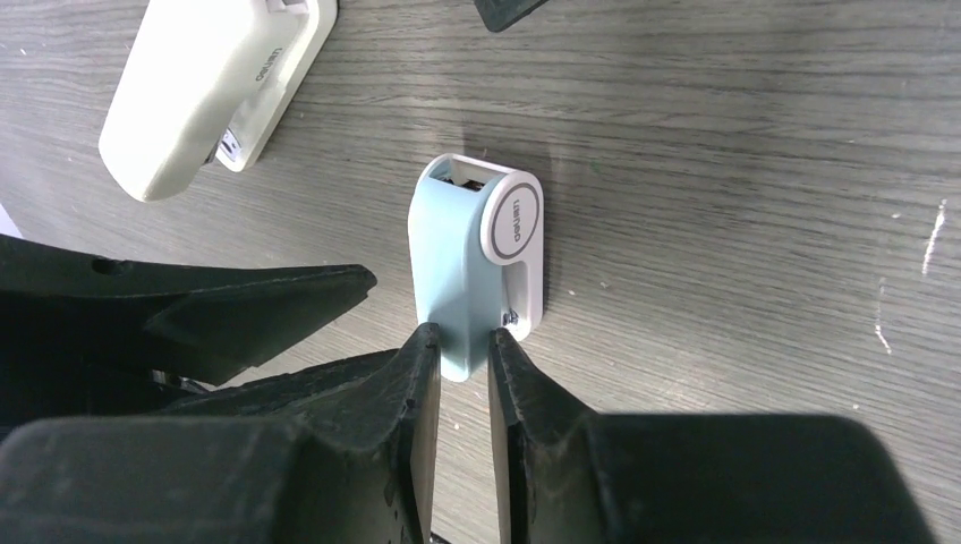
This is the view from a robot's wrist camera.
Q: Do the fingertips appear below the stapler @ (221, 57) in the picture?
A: Yes
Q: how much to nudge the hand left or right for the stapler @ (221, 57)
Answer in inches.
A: Left by 2.6 in
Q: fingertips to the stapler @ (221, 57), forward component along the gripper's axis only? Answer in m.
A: 0.048 m
